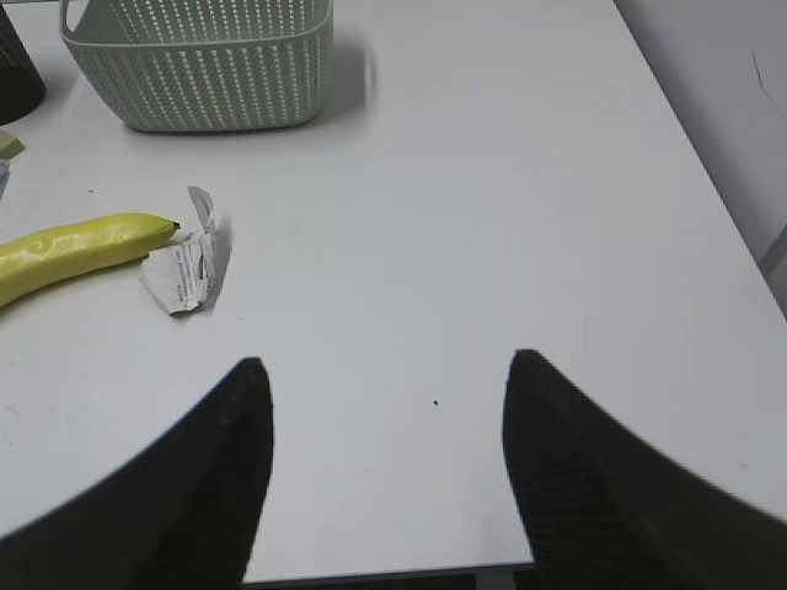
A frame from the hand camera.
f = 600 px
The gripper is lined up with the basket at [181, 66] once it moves 14.9 centimetres left and 2.5 centimetres up.
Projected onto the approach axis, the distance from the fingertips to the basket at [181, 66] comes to 38.4 centimetres.
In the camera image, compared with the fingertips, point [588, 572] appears lower.
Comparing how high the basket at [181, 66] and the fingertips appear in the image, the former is higher.
